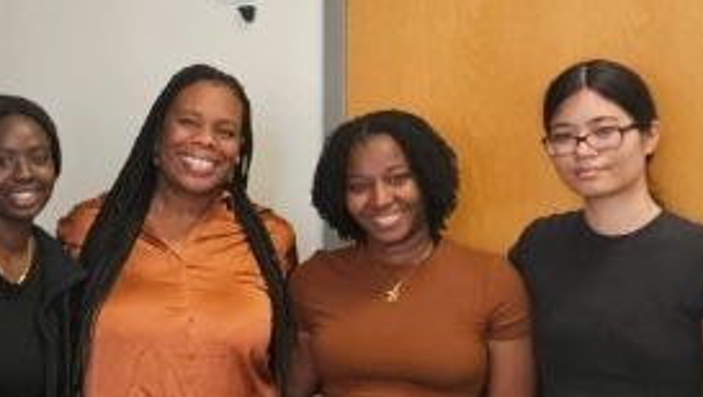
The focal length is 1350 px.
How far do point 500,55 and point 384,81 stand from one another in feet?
0.72

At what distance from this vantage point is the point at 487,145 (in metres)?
2.41

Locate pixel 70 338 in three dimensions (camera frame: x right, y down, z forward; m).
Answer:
(-0.44, 0.22, 2.09)

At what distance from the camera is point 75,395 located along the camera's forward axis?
83.3 inches

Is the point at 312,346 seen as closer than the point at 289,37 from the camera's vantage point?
Yes

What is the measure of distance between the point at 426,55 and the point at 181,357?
0.74 metres

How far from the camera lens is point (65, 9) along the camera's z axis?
2.86 meters

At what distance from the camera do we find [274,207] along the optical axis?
2.63 m

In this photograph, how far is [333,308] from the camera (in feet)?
7.13

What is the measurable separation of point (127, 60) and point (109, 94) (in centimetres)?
8

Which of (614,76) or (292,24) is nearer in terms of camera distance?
(614,76)

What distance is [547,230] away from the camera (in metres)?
2.19

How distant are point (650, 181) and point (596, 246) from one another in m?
0.24

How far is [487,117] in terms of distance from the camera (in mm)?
2410

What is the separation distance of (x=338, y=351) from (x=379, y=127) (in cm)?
37

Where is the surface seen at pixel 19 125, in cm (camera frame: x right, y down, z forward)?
(-50, -11, 203)

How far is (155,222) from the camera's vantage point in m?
2.20

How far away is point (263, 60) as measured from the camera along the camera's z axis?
2.62 meters

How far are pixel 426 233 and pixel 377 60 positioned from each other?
0.44 meters

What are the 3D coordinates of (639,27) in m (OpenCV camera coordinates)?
(0.47, -0.28, 2.31)
